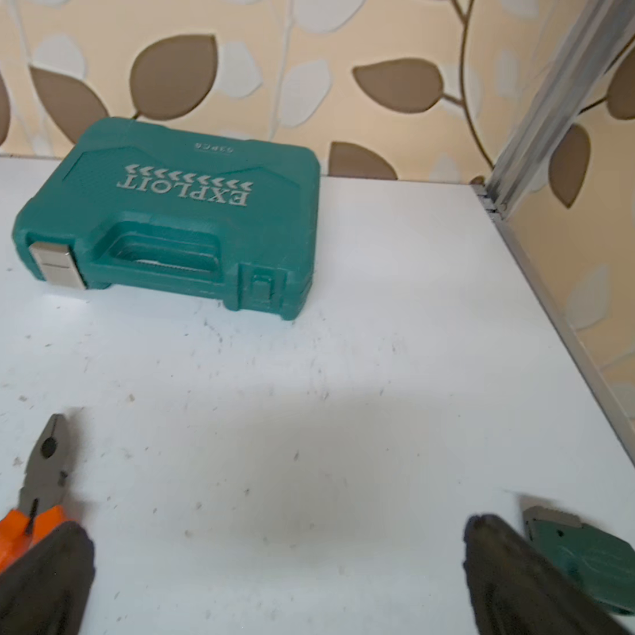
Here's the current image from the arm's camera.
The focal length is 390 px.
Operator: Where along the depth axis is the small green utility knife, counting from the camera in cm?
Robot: 23.3
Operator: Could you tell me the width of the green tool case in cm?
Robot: 24.6
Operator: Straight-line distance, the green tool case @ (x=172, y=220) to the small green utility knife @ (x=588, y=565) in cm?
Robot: 36.7
